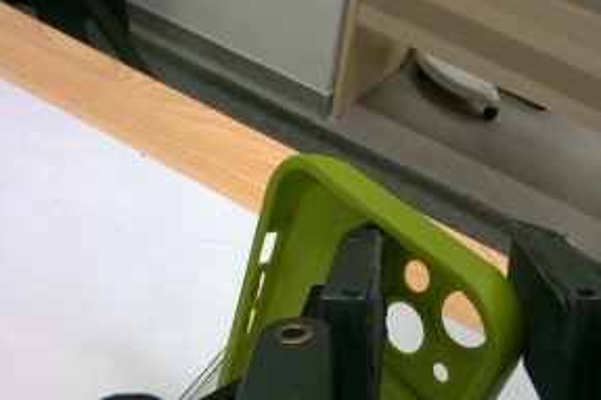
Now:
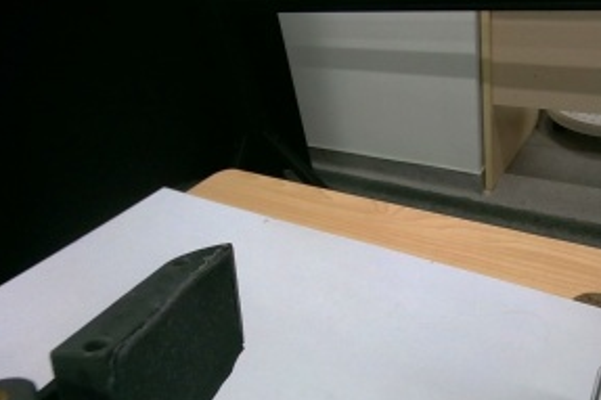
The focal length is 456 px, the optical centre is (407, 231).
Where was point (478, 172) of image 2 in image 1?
[326, 94]
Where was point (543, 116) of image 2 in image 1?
[411, 56]
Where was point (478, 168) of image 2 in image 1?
[327, 90]
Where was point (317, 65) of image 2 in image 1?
out of view
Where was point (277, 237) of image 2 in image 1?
out of view
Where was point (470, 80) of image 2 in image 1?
out of view
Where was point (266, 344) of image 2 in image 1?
out of view
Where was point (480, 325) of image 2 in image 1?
[167, 250]
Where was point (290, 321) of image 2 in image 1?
out of view
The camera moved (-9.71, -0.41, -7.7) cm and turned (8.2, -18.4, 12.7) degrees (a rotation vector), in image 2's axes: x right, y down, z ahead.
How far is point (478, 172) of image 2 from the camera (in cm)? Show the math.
In image 1: (326, 94)
Lens distortion: small
Corrected for the turn = (326, 94) rotated by (-8.2, 18.4, -12.7) degrees = (453, 168)
Shift in x = 453 - 478 = -25 px
Pixels from centre = 453 - 407 = 46 px
Depth = (focal length · move right - pixels from centre · move ahead) / shift = (456 · (-9.71) - 46 · (-7.7)) / (-25) = (-4427.76 - (-354.2)) / (-25) = -4073.56 / (-25) = 162.9 cm
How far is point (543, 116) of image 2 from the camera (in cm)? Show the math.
In image 1: (411, 56)
Lens distortion: small
Corrected for the turn = (411, 56) rotated by (-8.2, 18.4, -12.7) degrees = (526, 109)
Shift in x = 526 - 543 = -17 px
Pixels from centre = 526 - 407 = 119 px
Depth = (focal length · move right - pixels from centre · move ahead) / shift = (456 · (-9.71) - 119 · (-7.7)) / (-17) = (-4427.76 - (-916.3)) / (-17) = -3511.46 / (-17) = 206.6 cm
